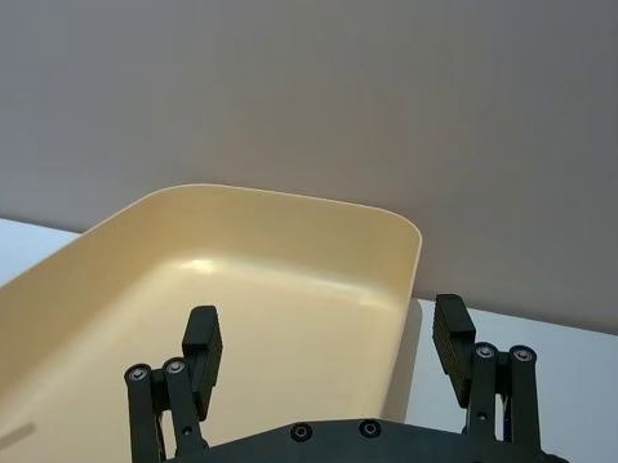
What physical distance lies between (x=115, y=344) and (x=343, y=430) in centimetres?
32.5

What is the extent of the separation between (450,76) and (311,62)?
0.361 ft

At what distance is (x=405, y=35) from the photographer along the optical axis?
37.3cm

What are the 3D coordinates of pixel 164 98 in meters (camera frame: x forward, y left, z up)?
(0.454, 0.130, 0.120)

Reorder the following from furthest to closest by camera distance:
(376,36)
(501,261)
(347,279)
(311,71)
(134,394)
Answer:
1. (347,279)
2. (501,261)
3. (311,71)
4. (376,36)
5. (134,394)

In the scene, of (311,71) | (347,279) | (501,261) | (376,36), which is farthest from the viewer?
(347,279)

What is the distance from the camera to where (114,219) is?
0.419 meters

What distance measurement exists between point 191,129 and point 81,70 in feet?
0.387

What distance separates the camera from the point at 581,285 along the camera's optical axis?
0.420 meters

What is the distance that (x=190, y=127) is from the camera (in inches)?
18.06

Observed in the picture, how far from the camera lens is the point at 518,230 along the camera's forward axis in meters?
0.416

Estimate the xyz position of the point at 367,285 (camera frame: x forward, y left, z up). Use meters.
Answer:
(0.453, -0.052, -0.048)

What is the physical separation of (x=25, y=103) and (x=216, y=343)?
44.5 cm

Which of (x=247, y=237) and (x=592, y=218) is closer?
(x=592, y=218)

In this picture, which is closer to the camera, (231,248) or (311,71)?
(311,71)

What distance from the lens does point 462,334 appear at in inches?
6.41

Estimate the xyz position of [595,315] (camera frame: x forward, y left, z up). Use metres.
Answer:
(0.427, -0.244, -0.071)

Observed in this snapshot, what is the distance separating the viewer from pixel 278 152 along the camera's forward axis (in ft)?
1.465

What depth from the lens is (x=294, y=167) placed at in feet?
1.469

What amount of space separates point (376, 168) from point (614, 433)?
0.255m

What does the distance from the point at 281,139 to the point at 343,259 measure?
0.119 metres

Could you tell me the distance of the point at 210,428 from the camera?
33.6 centimetres
